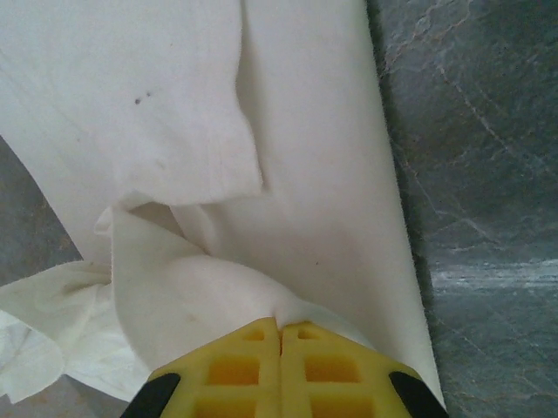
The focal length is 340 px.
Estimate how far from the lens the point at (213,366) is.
6.9 cm
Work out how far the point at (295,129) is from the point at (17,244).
38.9 cm
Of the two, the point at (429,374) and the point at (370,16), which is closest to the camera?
the point at (370,16)
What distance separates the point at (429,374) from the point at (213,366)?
10.2 cm
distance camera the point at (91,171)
18.7 cm
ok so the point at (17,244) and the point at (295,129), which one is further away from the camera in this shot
the point at (17,244)
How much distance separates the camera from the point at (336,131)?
10.5 cm
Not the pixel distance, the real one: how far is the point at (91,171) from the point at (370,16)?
16.4 cm
